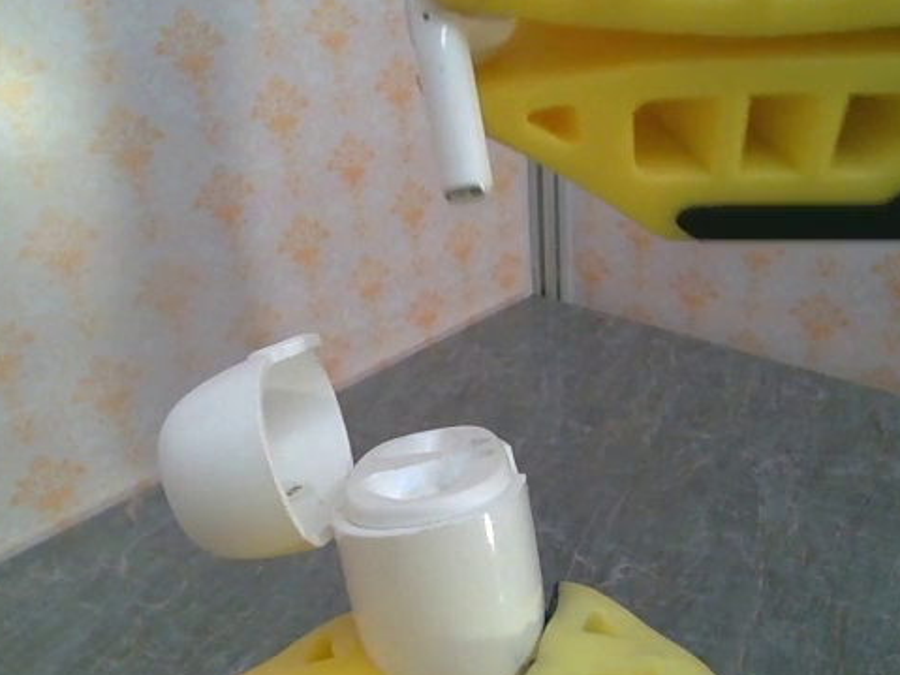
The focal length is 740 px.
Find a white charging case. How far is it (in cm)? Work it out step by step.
Pixel: (438, 585)
Edge pixels: (219, 372), (528, 656)
Apparent size = sqrt((528 - 219)^2 + (656 - 372)^2) = 420 px
Physical size ≈ 4.2 cm
Depth = focal length * physical size / apparent size = 740 * 4.2 / 420 = 7.4 cm
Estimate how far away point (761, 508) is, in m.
0.554
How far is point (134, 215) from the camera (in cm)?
59.4
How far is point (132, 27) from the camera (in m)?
0.555
